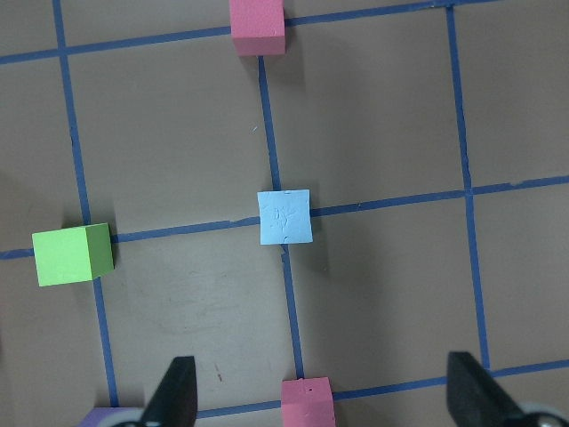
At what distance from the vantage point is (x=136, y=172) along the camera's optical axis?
0.51m

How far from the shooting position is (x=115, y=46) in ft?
1.65

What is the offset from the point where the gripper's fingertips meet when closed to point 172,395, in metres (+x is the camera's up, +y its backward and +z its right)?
(0.006, 0.041, -0.046)

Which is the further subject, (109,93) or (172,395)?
(109,93)

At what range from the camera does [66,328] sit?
517mm

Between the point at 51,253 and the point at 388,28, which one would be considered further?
the point at 388,28

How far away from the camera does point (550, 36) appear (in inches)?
20.13

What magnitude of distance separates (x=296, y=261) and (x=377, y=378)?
0.600ft

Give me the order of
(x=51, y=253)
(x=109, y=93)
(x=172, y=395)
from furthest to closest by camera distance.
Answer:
(x=109, y=93) → (x=51, y=253) → (x=172, y=395)

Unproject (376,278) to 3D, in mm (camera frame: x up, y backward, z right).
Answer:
(-84, -522, 112)

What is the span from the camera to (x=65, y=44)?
50.2cm

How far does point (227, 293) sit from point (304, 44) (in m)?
0.32

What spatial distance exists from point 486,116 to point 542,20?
0.14 meters

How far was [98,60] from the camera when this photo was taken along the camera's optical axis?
50.4 cm

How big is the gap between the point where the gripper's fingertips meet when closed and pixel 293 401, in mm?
370

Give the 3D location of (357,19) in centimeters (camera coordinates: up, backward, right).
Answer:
(23.9, -50.7, 8.6)

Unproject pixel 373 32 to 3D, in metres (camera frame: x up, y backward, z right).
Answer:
(0.223, -0.509, 0.106)

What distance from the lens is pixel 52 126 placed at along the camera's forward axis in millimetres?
506

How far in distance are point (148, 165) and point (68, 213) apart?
117 millimetres

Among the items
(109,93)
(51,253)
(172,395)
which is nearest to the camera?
(172,395)

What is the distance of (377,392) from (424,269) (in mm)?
170

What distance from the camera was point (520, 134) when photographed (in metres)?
0.52

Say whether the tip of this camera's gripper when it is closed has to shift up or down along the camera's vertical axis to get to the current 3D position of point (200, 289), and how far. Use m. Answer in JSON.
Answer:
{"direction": "down", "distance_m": 0.038}

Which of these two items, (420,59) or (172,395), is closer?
(172,395)

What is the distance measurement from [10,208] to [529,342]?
2.228 feet

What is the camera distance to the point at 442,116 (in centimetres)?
51.5

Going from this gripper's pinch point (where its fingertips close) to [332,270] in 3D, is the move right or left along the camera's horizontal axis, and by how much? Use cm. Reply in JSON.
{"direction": "right", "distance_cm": 4.5}
